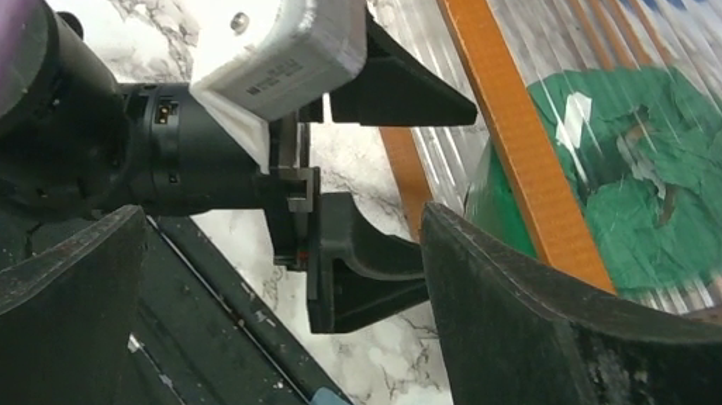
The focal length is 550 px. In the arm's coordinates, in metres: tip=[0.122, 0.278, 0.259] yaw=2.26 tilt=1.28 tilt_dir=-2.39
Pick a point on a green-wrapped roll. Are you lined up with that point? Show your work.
Green-wrapped roll: pixel (645, 145)
Where the gripper would land if lowered vertically: (321, 259)
Offset right in the picture ≈ 0.133 m
Offset up in the picture ≈ 0.050 m
Picture right, in the arm's axes = (cos(yaw), sin(yaw)) = (cos(2.26), sin(2.26)) = (-0.636, 0.772)
Picture up, in the arm's axes = (-sin(yaw), cos(yaw)) = (-0.772, -0.636)
Move = offset right × picture right + offset up × picture up = 0.133 × (-0.636, 0.772) + 0.050 × (-0.772, -0.636) = (-0.123, 0.071) m
New position = tip + move = (0.122, 0.278) + (-0.123, 0.071) = (-0.001, 0.349) m
Distance to move = √((-0.123)² + 0.071²) = 0.142 m
Lined up (within 0.02 m)? 0.142 ≥ 0.02, so no
